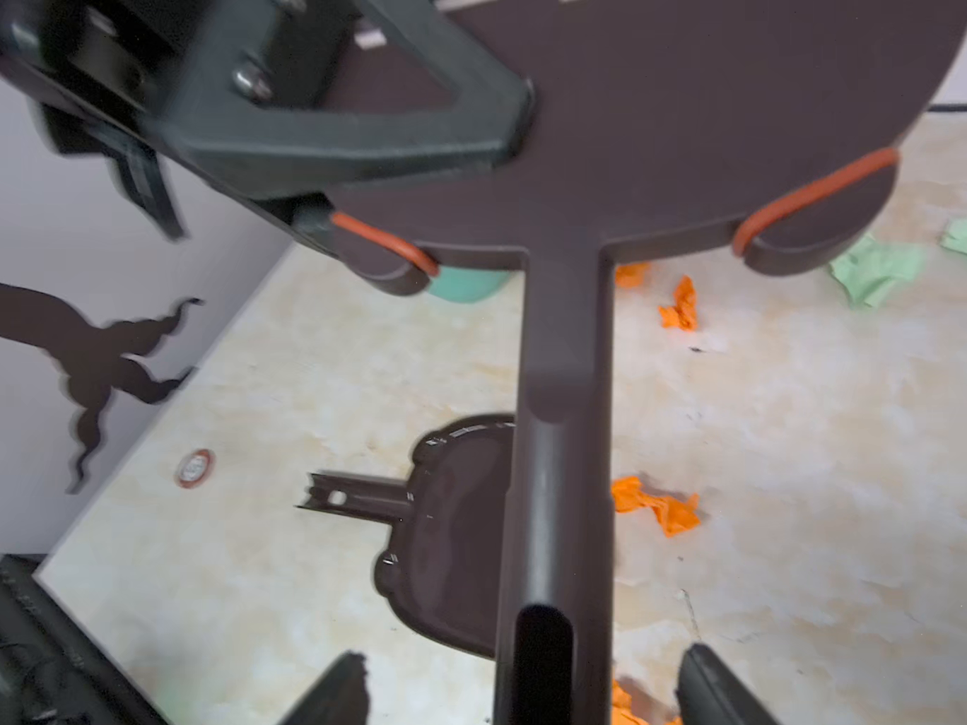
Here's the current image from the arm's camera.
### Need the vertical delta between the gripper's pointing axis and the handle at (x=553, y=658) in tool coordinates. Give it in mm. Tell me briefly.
7 millimetres up in the tool frame.

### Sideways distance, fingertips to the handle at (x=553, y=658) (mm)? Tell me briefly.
Estimate: 7 millimetres to the right.

